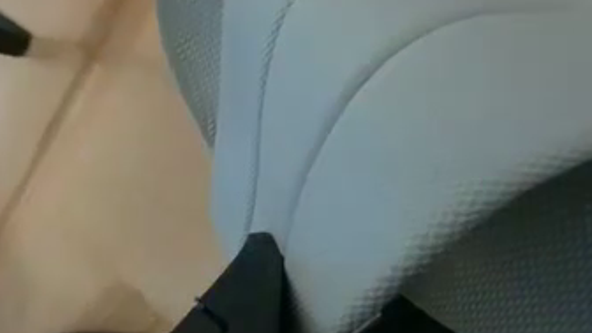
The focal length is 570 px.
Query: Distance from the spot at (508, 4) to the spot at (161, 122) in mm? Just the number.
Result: 159
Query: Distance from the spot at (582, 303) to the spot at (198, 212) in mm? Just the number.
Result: 137
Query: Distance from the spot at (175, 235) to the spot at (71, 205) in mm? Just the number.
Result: 50
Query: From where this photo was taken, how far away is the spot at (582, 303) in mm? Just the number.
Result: 120
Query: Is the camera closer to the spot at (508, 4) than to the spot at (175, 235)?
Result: yes
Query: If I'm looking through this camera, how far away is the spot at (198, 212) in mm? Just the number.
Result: 219
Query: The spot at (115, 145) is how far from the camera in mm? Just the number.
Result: 226
